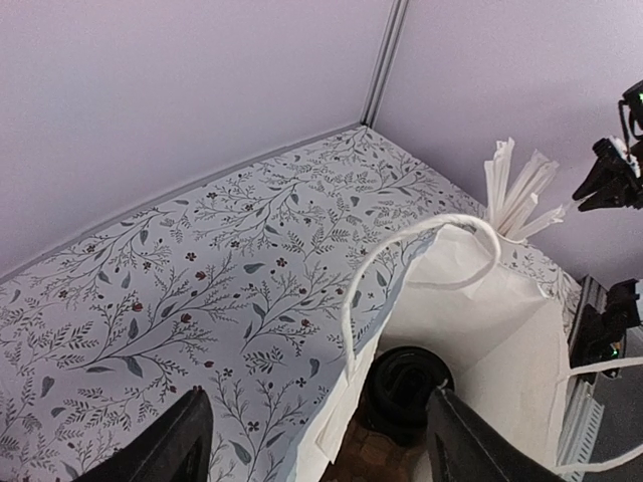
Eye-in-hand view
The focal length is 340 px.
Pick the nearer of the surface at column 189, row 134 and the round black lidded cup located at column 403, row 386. The round black lidded cup located at column 403, row 386.
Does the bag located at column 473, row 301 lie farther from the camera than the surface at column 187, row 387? No.
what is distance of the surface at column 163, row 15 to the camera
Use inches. 15.0 inches.
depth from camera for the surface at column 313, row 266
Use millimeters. 537 millimeters.
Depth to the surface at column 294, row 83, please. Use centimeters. 66.4 centimeters.
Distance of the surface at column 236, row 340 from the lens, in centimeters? 42.7 centimeters.
